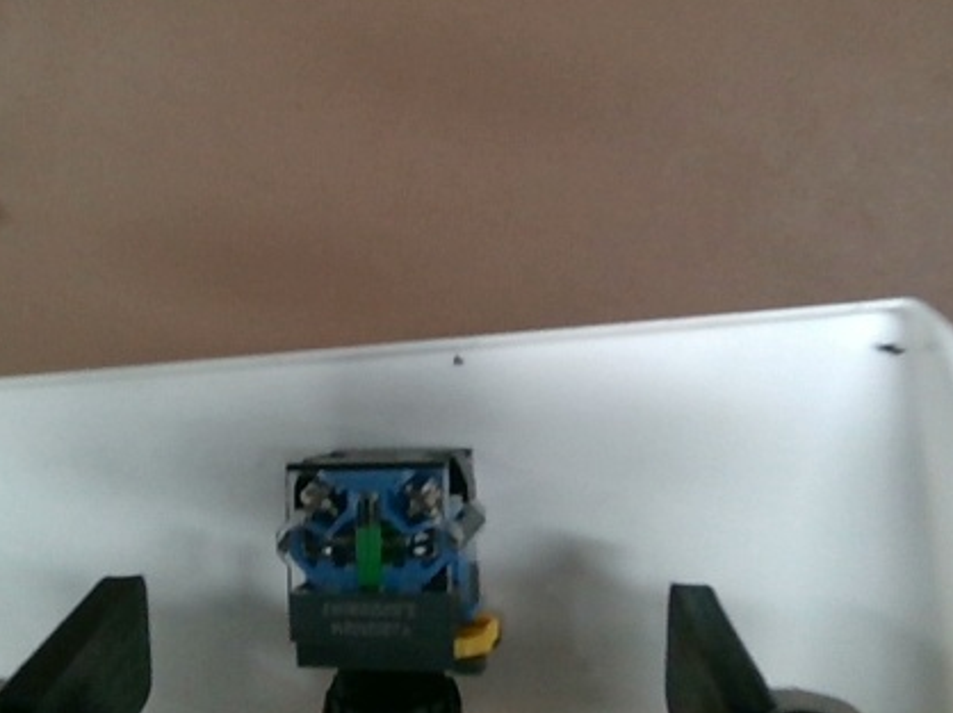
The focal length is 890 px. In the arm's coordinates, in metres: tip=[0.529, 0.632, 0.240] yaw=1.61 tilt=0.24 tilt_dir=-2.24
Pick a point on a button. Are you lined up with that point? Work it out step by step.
Button: at (384, 609)
Spot straight below the gripper: (422, 590)
Gap right in the picture: about -0.008 m
Gap up in the picture: about -0.004 m
Picture right, in the arm's axes = (cos(yaw), sin(yaw)) = (cos(1.61), sin(1.61)) = (-0.039, 0.999)
Picture up, in the arm's axes = (-sin(yaw), cos(yaw)) = (-0.999, -0.039)
Move = gap right * picture right + gap up * picture up = -0.008 * (-0.039, 0.999) + (-0.004) * (-0.999, -0.039) = (0.004, -0.008) m
New position = tip + move = (0.529, 0.632) + (0.004, -0.008) = (0.533, 0.624) m
Distance to move = sqrt(0.004^2 + (-0.008)^2) = 0.009 m
Lined up (within 0.02 m)? 0.009 < 0.02, so yes
